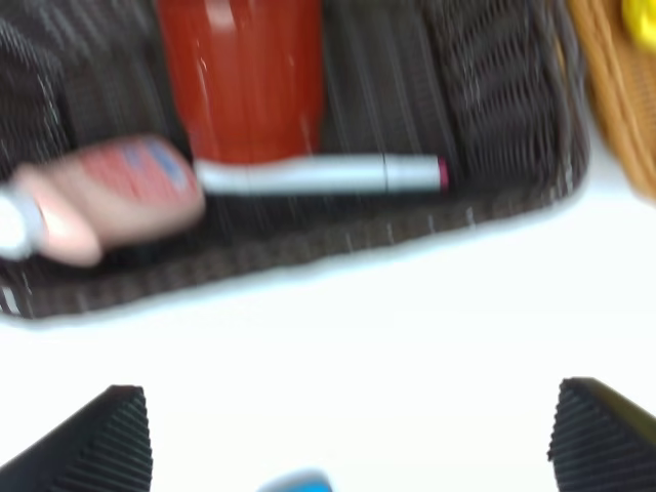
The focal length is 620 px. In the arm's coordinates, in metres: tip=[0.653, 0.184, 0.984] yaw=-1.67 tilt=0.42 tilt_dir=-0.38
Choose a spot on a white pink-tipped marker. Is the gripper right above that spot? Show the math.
White pink-tipped marker: at (319, 174)
Going straight down, the gripper lands at: (285, 301)
Offset right in the picture: about 0.019 m
Offset up in the picture: about 0.074 m
Picture right, in the arm's axes = (cos(yaw), sin(yaw)) = (cos(-1.67), sin(-1.67)) = (-0.099, -0.995)
Picture up, in the arm's axes = (-sin(yaw), cos(yaw)) = (0.995, -0.099)
Move = offset right * picture right + offset up * picture up = 0.019 * (-0.099, -0.995) + 0.074 * (0.995, -0.099) = (0.072, -0.026) m
Goal = tip + move = (0.653, 0.184) + (0.072, -0.026) = (0.725, 0.158) m
Distance to move = sqrt(0.072^2 + (-0.026)^2) = 0.077 m
Lined up (within 0.02 m)? 0.077 >= 0.02, so no
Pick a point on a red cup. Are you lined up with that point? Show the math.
Red cup: at (241, 77)
Going straight down, the gripper lands at: (285, 301)
Offset right in the picture: about -0.023 m
Offset up in the picture: about 0.113 m
Picture right, in the arm's axes = (cos(yaw), sin(yaw)) = (cos(-1.67), sin(-1.67)) = (-0.099, -0.995)
Picture up, in the arm's axes = (-sin(yaw), cos(yaw)) = (0.995, -0.099)
Move = offset right * picture right + offset up * picture up = -0.023 * (-0.099, -0.995) + 0.113 * (0.995, -0.099) = (0.115, 0.012) m
Goal = tip + move = (0.653, 0.184) + (0.115, 0.012) = (0.768, 0.196) m
Distance to move = sqrt(0.115^2 + 0.012^2) = 0.116 m
Lined up (within 0.02 m)? 0.116 >= 0.02, so no
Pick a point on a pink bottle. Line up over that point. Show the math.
Pink bottle: at (104, 200)
Going straight down, the gripper lands at: (285, 301)
Offset right in the picture: about -0.089 m
Offset up in the picture: about 0.054 m
Picture right, in the arm's axes = (cos(yaw), sin(yaw)) = (cos(-1.67), sin(-1.67)) = (-0.099, -0.995)
Picture up, in the arm's axes = (-sin(yaw), cos(yaw)) = (0.995, -0.099)
Move = offset right * picture right + offset up * picture up = -0.089 * (-0.099, -0.995) + 0.054 * (0.995, -0.099) = (0.063, 0.083) m
Goal = tip + move = (0.653, 0.184) + (0.063, 0.083) = (0.716, 0.267) m
Distance to move = sqrt(0.063^2 + 0.083^2) = 0.104 m
Lined up before the move (within 0.02 m)? 0.104 >= 0.02, so no
